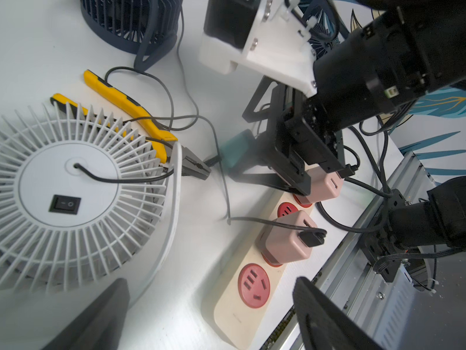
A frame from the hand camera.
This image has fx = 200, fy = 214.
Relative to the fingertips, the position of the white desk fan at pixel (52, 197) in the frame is higher.
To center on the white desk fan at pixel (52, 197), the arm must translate left.
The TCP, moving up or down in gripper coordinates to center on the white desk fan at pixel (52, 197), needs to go 0.8 in up.
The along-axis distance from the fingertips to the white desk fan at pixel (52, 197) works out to 1.6 in.
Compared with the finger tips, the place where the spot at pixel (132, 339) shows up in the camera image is lower.
